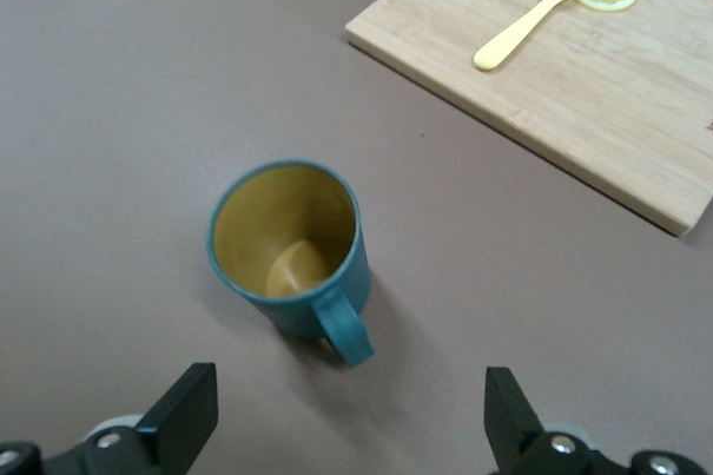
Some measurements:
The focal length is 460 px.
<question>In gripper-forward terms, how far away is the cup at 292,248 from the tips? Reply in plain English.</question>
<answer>Projected onto the approach axis, the distance from the fingertips to the cup at 292,248 comes to 163 mm.</answer>
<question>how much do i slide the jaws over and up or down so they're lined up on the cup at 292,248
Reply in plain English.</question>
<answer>The end effector points straight at the cup at 292,248 after shifting 52 mm left and 27 mm up.</answer>
